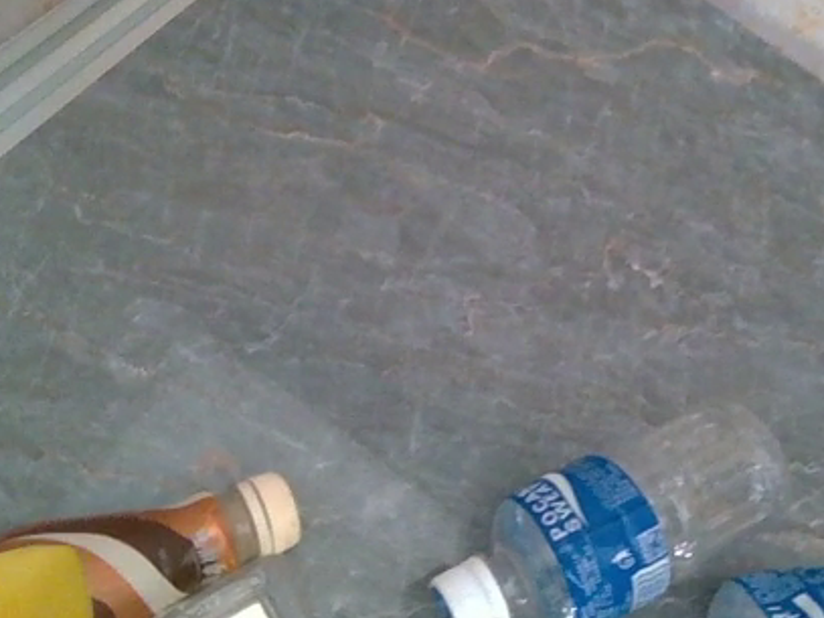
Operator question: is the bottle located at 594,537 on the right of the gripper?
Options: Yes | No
Yes
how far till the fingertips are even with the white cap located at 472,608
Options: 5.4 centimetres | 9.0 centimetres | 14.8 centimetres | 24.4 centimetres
14.8 centimetres
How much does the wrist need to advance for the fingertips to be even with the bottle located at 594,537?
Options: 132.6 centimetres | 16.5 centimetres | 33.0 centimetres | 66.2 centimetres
16.5 centimetres
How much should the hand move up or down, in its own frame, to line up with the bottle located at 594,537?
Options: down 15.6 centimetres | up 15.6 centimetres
down 15.6 centimetres
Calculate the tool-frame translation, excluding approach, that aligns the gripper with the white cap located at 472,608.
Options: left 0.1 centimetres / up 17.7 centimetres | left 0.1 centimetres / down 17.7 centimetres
left 0.1 centimetres / down 17.7 centimetres
